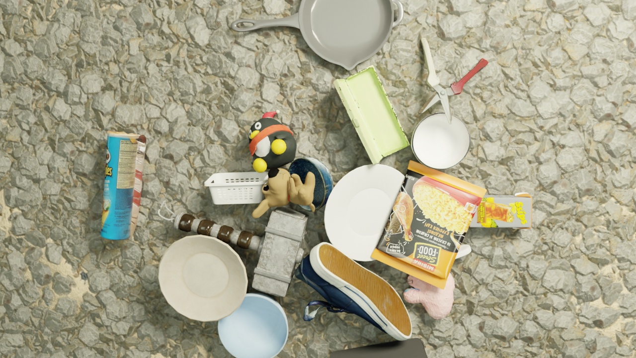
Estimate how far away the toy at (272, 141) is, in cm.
94.6
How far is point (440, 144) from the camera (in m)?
0.901
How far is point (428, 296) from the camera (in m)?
0.950
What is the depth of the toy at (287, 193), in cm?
91.3
